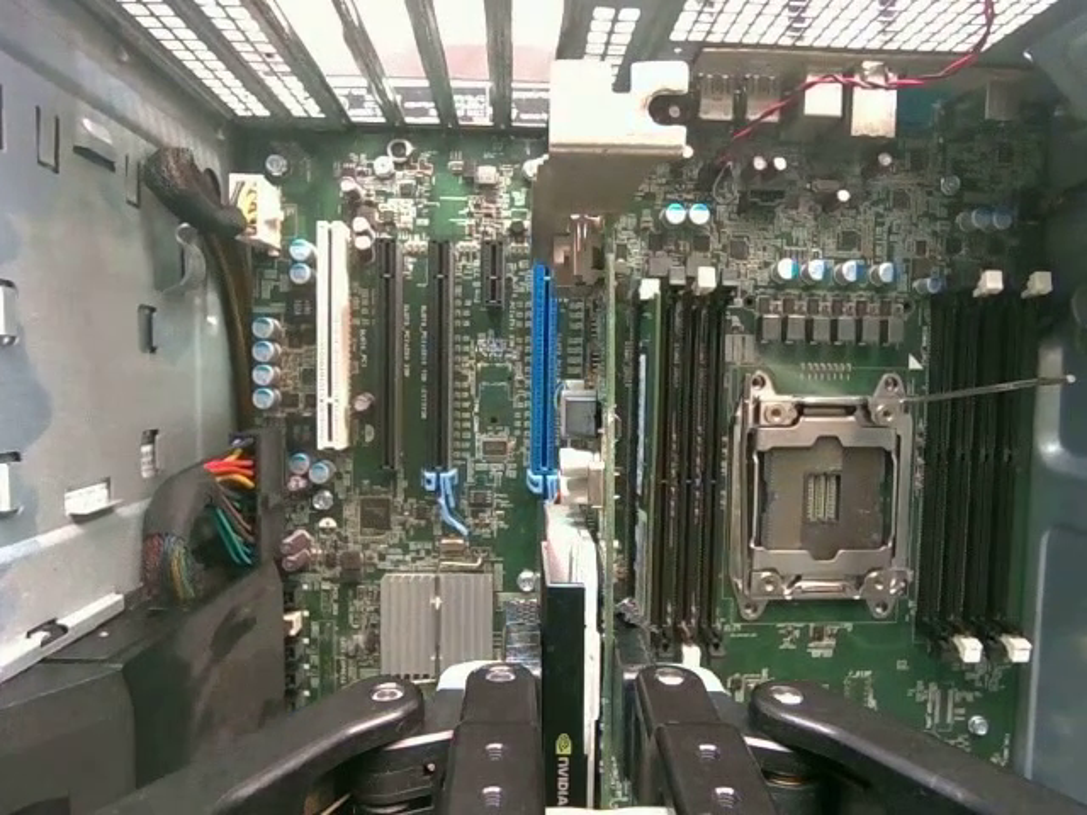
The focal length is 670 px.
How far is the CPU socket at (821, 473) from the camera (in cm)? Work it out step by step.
Real span ≈ 8.3 cm
Endpoints: (819, 598), (823, 396)
Apparent span = √((823 - 819)² + (598 - 396)²) = 202 px
Depth = focal length × real span / apparent span = 670 × 8.3 / 202 = 27.5 cm
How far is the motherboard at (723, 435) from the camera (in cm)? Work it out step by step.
Real span ≈ 30.0 cm
Endpoints: (288, 438), (1021, 433)
Apparent span = √((1021 - 288)² + (438 - 433)²) = 733 px
Depth = focal length × real span / apparent span = 670 × 30.0 / 733 = 27.4 cm
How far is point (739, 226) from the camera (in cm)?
26.8
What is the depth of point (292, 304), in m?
0.261
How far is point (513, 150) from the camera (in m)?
0.263
